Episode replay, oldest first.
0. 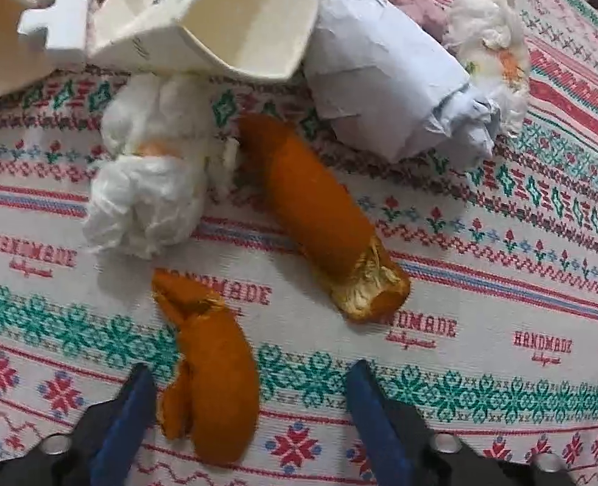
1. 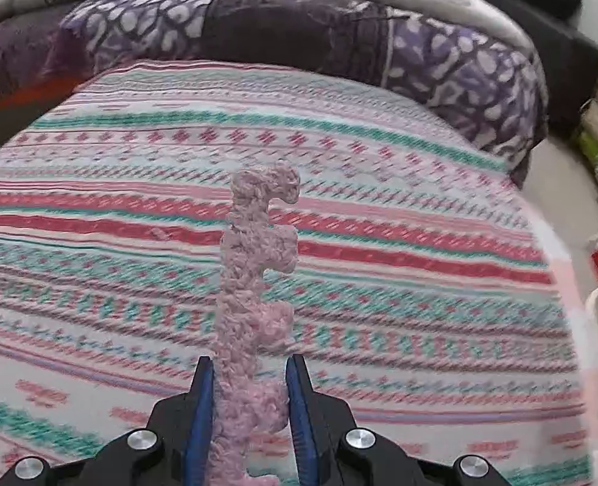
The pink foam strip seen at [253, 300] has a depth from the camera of 11.8 centimeters.
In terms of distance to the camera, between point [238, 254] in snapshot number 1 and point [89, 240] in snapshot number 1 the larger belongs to point [89, 240] in snapshot number 1.
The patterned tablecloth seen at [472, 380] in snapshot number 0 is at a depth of 12.4 centimeters.
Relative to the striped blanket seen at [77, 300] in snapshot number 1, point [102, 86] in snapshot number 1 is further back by 19.8 centimeters.
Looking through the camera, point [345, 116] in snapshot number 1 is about 38.7 centimeters away.
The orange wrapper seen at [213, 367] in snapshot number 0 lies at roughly 9.6 centimeters from the camera.
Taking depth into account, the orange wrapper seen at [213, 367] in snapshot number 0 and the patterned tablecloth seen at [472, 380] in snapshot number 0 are 9.5 centimeters apart.
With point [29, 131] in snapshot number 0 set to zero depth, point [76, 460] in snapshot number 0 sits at -6.0 centimeters.
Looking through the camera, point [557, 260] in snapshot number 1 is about 29.5 centimeters away.
